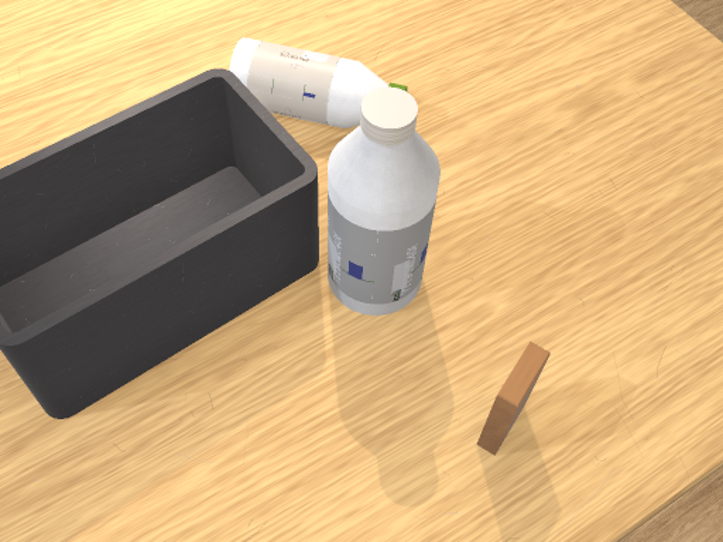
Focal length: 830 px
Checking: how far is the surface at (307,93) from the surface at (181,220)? 13.2 centimetres.
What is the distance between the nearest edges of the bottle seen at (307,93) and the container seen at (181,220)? 4.4 centimetres.
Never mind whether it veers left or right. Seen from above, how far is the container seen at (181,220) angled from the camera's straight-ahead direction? 50 degrees.
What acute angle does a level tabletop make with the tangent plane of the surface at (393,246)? 90 degrees.
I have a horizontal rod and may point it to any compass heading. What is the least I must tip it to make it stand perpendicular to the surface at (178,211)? 90 degrees.
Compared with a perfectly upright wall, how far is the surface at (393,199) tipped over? 31 degrees.
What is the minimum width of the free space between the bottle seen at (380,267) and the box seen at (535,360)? 9.0 centimetres.
